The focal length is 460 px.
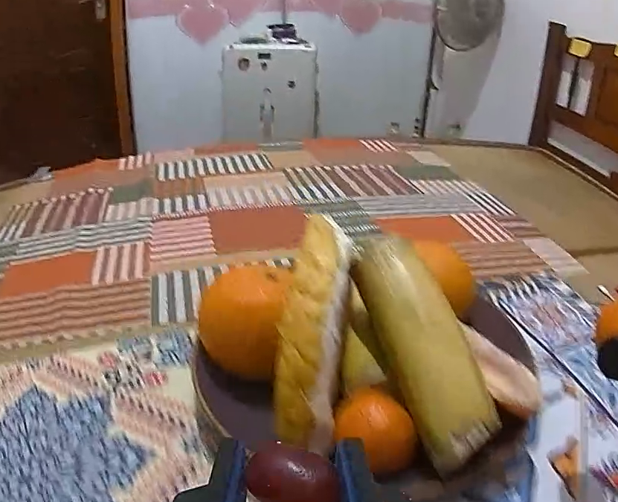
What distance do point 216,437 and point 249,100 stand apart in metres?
1.630

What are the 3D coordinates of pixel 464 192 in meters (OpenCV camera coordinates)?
(0.374, -0.152, 1.065)

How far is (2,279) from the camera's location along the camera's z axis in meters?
0.674

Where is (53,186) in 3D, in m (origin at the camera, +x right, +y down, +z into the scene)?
(-0.647, -0.192, 1.042)

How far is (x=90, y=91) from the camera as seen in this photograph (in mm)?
2264

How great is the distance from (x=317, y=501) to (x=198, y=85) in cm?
208.2

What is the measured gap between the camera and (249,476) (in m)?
0.098

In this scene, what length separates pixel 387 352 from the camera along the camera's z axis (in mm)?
201

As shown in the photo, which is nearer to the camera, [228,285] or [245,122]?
[228,285]

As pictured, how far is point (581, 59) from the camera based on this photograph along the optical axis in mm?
1325

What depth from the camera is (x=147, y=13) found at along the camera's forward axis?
171.6cm

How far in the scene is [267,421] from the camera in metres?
0.216

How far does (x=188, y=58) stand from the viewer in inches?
73.68

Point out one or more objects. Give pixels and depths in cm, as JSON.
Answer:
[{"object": "leaning banana", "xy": [423, 351], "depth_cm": 18.7}, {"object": "dark red fruit", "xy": [293, 480], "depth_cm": 9.5}, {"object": "heaped plate", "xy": [218, 393], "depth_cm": 22.1}]

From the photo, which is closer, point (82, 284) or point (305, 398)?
point (305, 398)

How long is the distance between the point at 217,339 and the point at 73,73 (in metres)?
2.564

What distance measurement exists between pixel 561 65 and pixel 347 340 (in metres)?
1.698

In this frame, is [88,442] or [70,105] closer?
[88,442]
